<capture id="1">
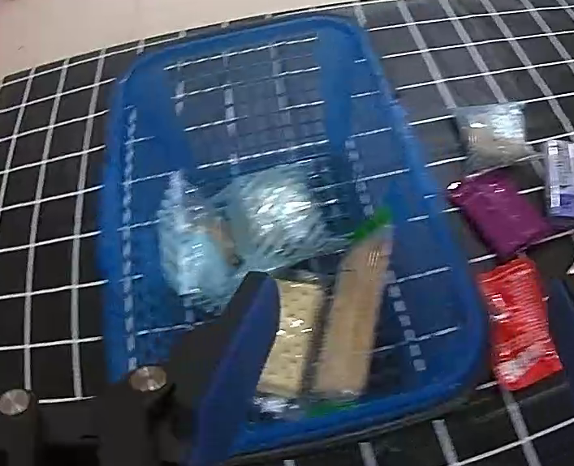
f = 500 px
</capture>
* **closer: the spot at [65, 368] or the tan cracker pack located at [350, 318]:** the tan cracker pack located at [350, 318]
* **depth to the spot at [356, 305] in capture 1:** 30.1 centimetres
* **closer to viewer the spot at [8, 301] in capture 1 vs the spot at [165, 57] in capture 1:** the spot at [165, 57] in capture 1
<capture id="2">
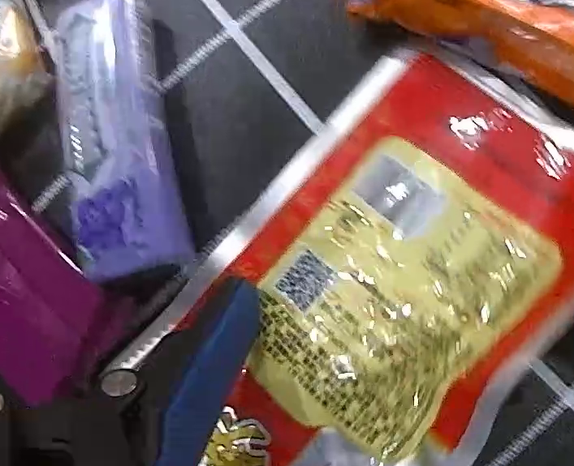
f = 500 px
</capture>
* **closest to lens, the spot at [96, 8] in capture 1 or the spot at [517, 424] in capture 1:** the spot at [517, 424] in capture 1
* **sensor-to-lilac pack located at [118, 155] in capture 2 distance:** 11.3 centimetres
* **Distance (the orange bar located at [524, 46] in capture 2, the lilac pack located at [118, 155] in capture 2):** 9.9 centimetres
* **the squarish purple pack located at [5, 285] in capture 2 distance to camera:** 12.8 centimetres
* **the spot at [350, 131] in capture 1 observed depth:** 37.2 centimetres
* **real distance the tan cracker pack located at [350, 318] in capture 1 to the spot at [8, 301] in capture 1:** 29.9 centimetres
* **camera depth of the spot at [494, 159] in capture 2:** 10.7 centimetres
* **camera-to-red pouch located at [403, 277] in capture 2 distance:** 10.9 centimetres
